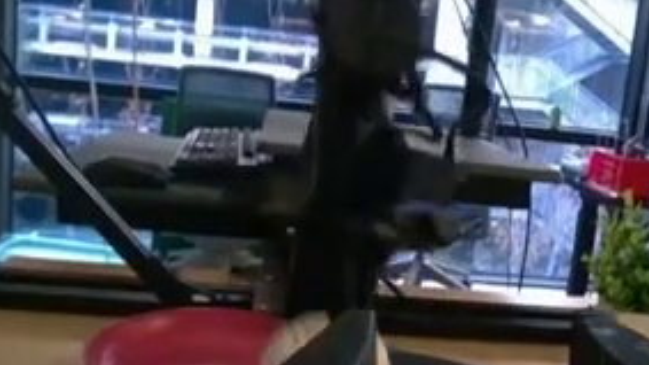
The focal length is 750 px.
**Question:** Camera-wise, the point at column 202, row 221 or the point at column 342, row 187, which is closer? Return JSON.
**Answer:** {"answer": "point at column 342, row 187"}

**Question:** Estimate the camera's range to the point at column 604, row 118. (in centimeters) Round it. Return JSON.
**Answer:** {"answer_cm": 337}

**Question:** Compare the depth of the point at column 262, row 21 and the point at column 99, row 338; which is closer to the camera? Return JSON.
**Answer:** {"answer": "point at column 99, row 338"}

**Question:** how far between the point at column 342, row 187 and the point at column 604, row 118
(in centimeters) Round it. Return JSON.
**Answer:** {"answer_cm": 316}

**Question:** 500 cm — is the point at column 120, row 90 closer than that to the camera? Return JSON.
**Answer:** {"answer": true}

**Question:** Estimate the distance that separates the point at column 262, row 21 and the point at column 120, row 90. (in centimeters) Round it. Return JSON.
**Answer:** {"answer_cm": 68}

